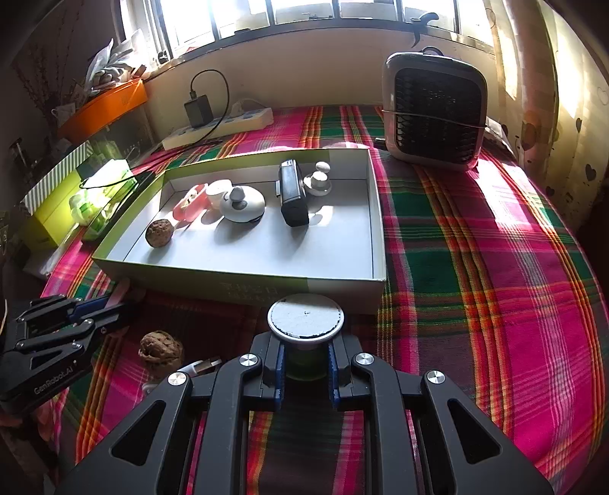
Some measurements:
Hey, can you tell me if the white lid is narrower than 2 centimetres?
A) Yes
B) No
Answer:
B) No
From the white lid at pixel (306,319), in which camera directions and by how much does the box at pixel (244,283) lie? Left/right, up/down, forward/back please.
A) left: 3.3 centimetres / up: 1.3 centimetres / forward: 2.2 centimetres
B) right: 3.3 centimetres / up: 1.3 centimetres / forward: 2.2 centimetres
Answer:
A) left: 3.3 centimetres / up: 1.3 centimetres / forward: 2.2 centimetres
